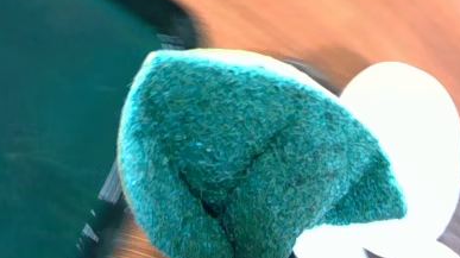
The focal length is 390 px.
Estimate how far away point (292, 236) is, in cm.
8.1
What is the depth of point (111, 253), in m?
0.243
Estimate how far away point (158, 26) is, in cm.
27.6
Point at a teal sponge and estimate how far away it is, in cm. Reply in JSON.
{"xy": [254, 163], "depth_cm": 8.6}
